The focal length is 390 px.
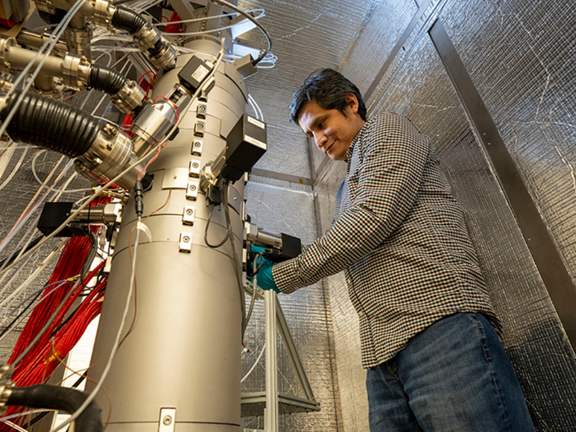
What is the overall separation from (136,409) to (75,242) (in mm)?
597

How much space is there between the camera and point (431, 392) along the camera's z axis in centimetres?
77

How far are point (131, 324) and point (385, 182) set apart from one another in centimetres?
62

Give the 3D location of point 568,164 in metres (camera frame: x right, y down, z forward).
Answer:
(0.64, -0.12, 0.90)

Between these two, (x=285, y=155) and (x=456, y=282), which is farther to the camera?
(x=285, y=155)

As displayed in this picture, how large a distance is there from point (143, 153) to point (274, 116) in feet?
5.07

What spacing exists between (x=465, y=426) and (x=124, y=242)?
74 cm

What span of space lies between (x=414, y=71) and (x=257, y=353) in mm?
1250

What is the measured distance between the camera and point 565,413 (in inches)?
32.9

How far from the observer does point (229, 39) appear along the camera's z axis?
1.35 meters

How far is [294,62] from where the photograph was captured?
6.76 ft

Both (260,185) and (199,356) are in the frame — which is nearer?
(199,356)

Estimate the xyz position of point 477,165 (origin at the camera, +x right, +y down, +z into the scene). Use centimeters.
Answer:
(55, -15, 114)

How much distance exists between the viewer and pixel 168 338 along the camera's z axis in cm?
66

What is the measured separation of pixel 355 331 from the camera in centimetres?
157

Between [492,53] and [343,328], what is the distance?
1.15 meters

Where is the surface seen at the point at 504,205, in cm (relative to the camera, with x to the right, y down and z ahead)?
(58, -3, 104)

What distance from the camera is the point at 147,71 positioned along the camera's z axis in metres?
1.24

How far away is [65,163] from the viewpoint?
1.69 meters

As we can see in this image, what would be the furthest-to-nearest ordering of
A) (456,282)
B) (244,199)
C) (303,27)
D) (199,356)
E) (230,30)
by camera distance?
(303,27) → (230,30) → (244,199) → (456,282) → (199,356)

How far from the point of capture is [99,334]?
0.71 meters

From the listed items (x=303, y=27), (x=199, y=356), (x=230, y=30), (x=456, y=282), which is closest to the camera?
(x=199, y=356)

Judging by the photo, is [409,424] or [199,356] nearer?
[199,356]
